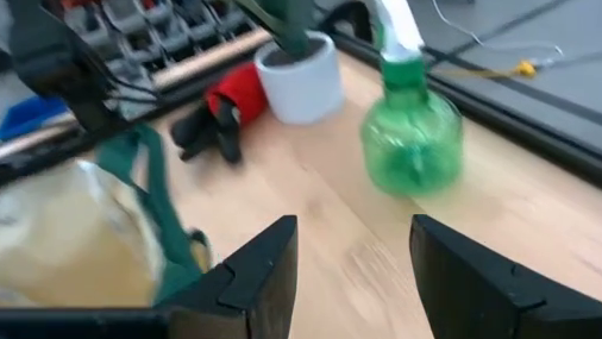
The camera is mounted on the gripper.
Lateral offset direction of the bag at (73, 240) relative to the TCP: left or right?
Left
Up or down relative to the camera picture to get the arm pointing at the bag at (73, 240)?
Down
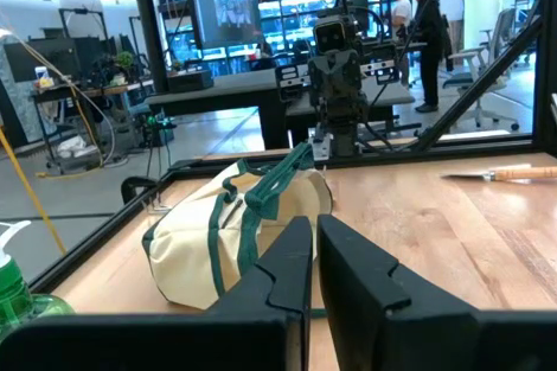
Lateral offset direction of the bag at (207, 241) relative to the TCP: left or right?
Left
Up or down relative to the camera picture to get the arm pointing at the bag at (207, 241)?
Down
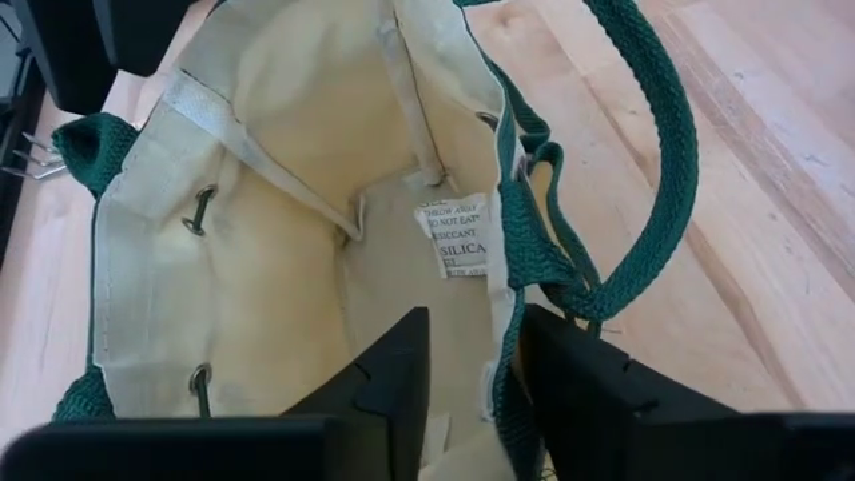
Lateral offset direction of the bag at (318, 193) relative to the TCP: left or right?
Left
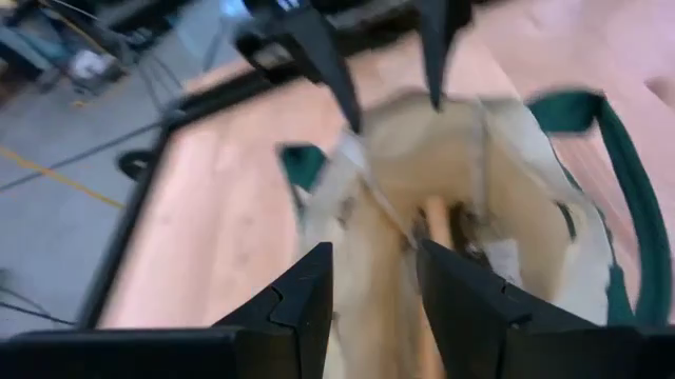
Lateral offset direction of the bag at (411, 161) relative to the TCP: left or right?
Right
